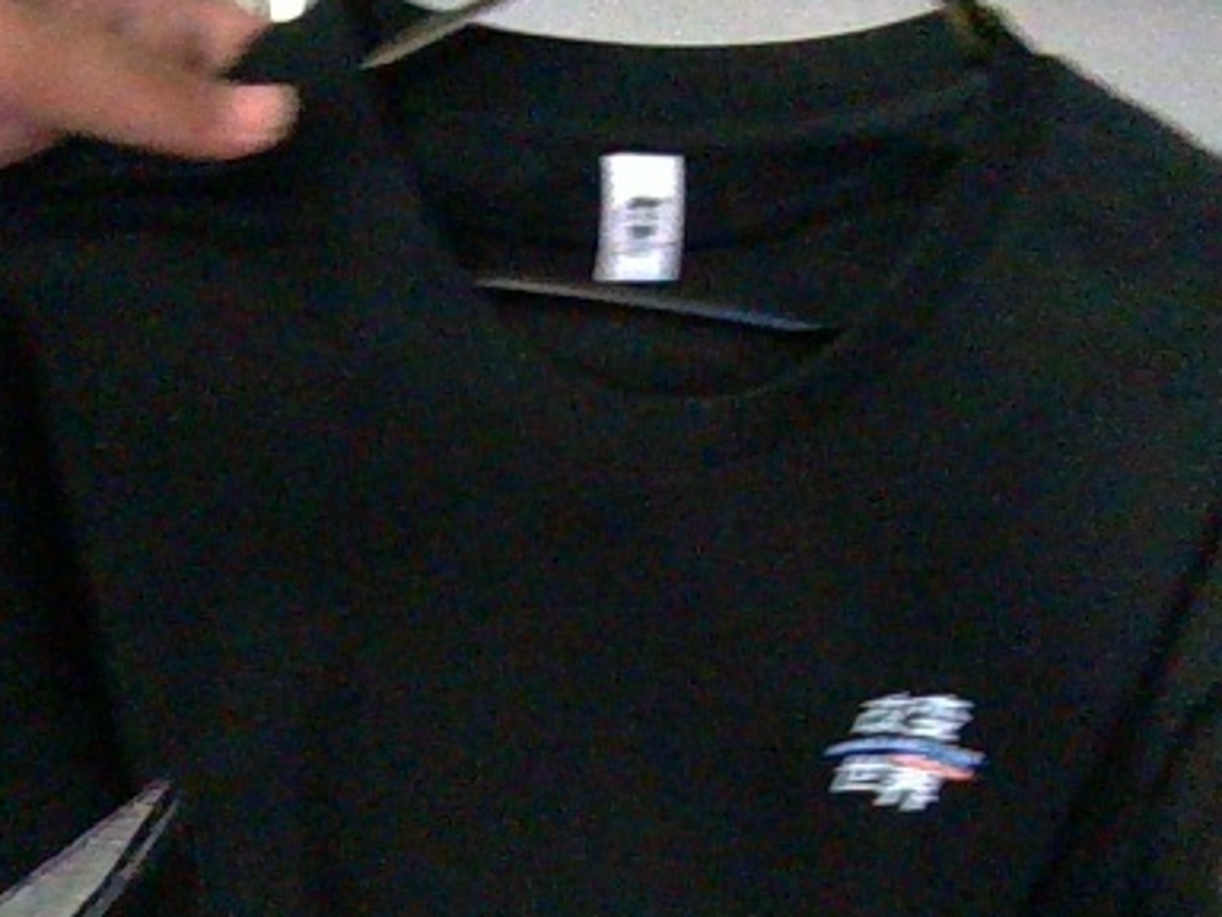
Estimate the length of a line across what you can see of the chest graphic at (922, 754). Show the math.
Actual size: about 4.2 cm
Opposite edges: (829, 748), (984, 758)
Apparent size = sqrt((984 - 829)^2 + (758 - 748)^2) = 155 px
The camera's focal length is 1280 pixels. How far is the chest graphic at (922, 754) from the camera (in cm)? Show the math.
Distance from the camera = focal length * actual size / apparent size = 1280 * 4.2 / 155 = 34.7 cm
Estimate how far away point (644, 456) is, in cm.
29.7
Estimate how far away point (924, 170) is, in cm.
30.3
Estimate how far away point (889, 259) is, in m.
0.302
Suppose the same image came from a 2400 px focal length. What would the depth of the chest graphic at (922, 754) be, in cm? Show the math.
Distance from the camera = focal length * actual size / apparent size = 2400 * 4.2 / 155 = 65.0 cm
